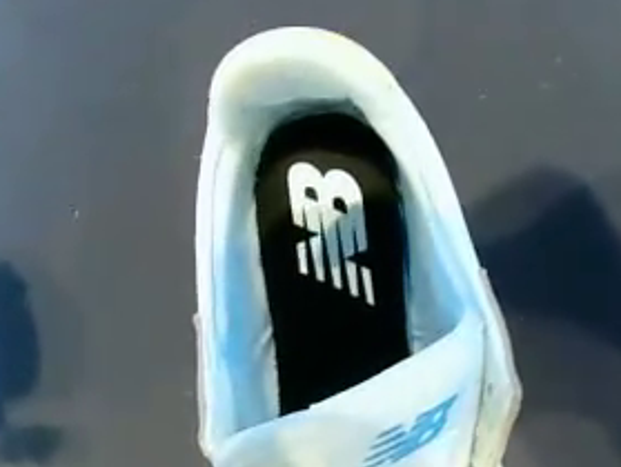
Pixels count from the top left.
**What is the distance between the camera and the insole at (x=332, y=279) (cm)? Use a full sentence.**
Looking through the camera, the insole at (x=332, y=279) is about 18.8 cm away.

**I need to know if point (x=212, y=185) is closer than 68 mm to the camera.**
no

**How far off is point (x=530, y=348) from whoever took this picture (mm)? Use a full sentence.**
Measured from the camera, point (x=530, y=348) is 205 mm away.

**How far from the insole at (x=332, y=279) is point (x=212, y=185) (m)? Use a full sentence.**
The estimated distance from the insole at (x=332, y=279) to point (x=212, y=185) is 0.064 m.

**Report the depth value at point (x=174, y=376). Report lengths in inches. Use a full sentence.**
The distance between the lens and point (x=174, y=376) is 9.3 in.

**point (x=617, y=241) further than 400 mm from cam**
no

